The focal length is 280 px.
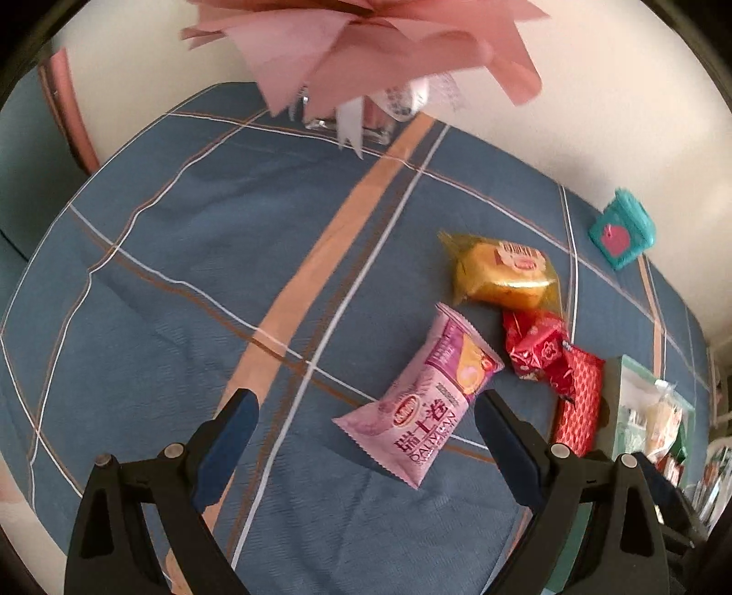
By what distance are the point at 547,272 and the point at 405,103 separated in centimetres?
16.9

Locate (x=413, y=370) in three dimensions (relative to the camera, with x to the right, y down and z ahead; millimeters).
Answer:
(28, 32, 156)

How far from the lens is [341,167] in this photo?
255 millimetres

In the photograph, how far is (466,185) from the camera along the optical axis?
0.885ft

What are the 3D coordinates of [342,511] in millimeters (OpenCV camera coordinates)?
(-13, 121, 140)

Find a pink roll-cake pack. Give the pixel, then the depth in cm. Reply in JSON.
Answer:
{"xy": [423, 403], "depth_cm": 13.9}

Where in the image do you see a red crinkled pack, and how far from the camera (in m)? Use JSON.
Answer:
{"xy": [535, 346], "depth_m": 0.160}

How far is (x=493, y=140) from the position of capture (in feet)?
1.080

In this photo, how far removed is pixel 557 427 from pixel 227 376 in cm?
24.8

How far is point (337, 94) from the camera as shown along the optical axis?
0.522 feet

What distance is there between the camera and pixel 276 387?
6.53 inches

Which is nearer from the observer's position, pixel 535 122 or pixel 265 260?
pixel 265 260

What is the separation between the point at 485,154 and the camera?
0.314 meters

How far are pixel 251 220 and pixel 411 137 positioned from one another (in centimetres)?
22.8

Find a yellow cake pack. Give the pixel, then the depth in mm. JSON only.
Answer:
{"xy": [503, 275], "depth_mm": 177}

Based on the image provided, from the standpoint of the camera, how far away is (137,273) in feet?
0.593

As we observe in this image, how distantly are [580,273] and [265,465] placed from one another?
0.348 m

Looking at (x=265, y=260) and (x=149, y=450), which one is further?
(x=265, y=260)

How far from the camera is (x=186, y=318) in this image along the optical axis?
0.172m

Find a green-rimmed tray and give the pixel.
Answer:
[625,366]

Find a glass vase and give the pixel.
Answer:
(320,123)

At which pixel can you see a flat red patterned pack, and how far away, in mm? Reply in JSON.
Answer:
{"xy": [579, 405], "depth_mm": 177}

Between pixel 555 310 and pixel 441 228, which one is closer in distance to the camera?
pixel 555 310
